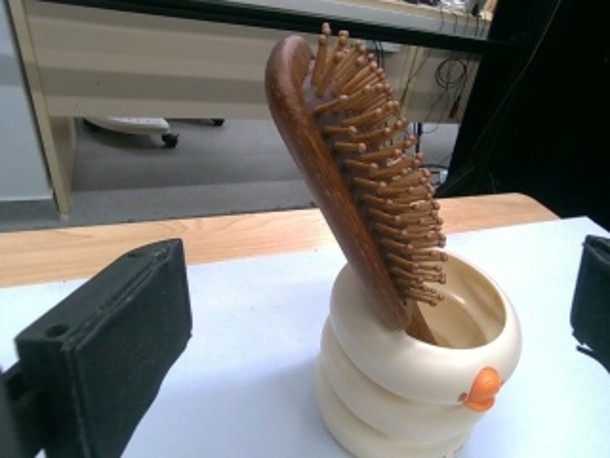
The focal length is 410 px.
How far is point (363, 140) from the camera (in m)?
0.138
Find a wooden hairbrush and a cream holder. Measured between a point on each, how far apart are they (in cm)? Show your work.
Wooden hairbrush: pixel (332, 104), depth ≈ 13.2 cm
Cream holder: pixel (406, 392), depth ≈ 19.0 cm
Difference in the image plane ≈ 12.0 cm
Depth difference = 19.0 - 13.2 = 5.8 cm
Straight-line distance = √(difference in the image plane² + depth difference²) = √(12.0² + 5.8²) = 13.3 cm
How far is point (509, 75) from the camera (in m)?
1.269
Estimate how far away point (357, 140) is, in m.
0.137
